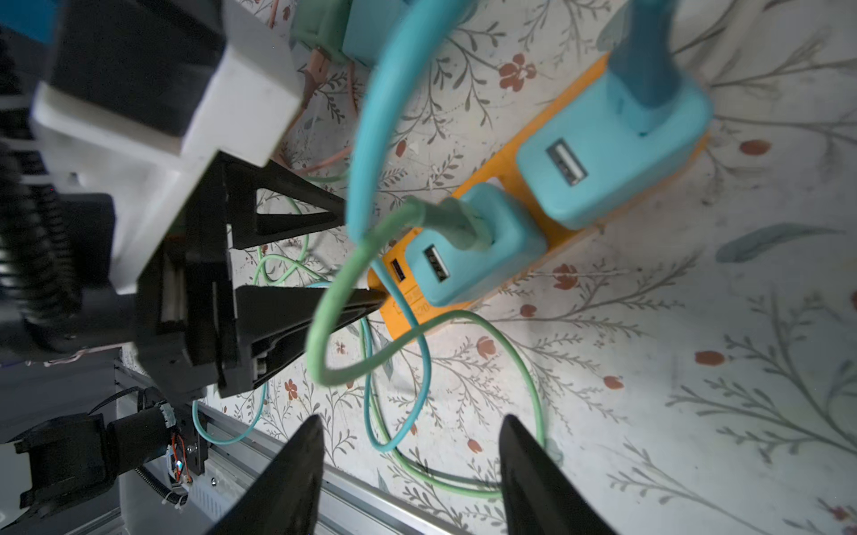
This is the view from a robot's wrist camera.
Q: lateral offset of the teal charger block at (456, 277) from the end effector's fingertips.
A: right 1.3 cm
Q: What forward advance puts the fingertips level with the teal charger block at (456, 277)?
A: 2.6 cm
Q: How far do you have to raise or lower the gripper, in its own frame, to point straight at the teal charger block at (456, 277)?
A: up 3.9 cm
